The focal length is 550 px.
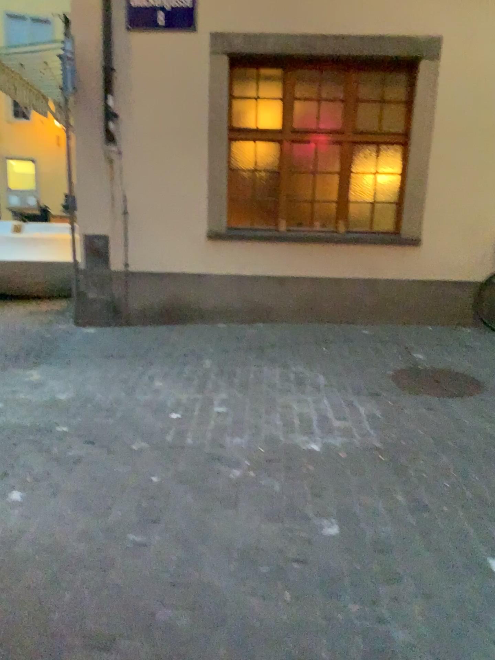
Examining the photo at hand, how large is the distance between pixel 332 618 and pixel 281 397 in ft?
7.80

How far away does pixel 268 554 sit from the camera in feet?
7.19

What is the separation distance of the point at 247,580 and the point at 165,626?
355 mm

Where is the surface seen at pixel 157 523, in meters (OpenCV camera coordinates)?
(-0.39, 0.88, 2.40)

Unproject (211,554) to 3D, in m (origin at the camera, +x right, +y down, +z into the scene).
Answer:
(-0.14, 0.92, 2.18)

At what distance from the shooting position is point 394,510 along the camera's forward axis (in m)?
2.54

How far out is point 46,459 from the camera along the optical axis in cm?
309

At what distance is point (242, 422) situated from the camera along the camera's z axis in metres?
3.64

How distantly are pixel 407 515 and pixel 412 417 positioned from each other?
1.34 meters

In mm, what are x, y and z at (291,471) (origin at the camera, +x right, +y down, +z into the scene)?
(238, 791, 2914)

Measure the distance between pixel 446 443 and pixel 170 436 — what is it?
1683 mm

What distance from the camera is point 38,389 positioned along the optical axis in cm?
434

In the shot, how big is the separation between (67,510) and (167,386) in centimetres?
198

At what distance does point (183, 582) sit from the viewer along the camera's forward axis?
6.63ft

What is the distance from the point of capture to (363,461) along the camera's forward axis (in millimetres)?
3057

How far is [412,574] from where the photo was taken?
2.07m

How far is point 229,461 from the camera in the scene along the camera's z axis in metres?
3.03
